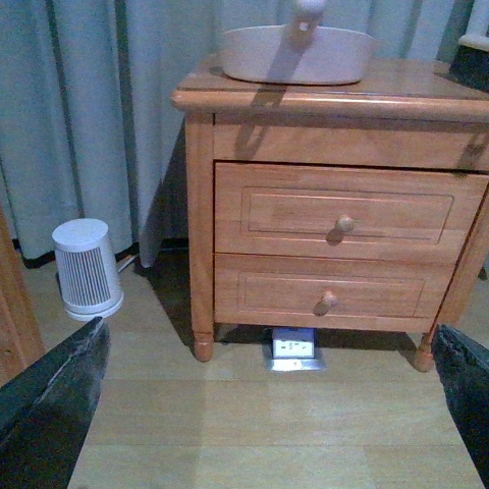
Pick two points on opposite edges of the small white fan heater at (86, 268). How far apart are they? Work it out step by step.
Real size ≈ 11.8 cm
Endpoints: (59, 275), (115, 262)
Size in pixels = √((115 - 59)² + (275 - 262)²) = 57 px
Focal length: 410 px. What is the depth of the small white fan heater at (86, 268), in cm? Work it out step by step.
Depth = focal length × real size / size in pixels = 410 × 11.8 / 57 = 84.9 cm
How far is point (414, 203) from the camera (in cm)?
58.6
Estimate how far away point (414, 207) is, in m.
0.589
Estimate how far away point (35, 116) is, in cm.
82.6
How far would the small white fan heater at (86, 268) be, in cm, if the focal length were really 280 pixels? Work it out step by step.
Depth = focal length × real size / size in pixels = 280 × 11.8 / 57 = 58.0 cm
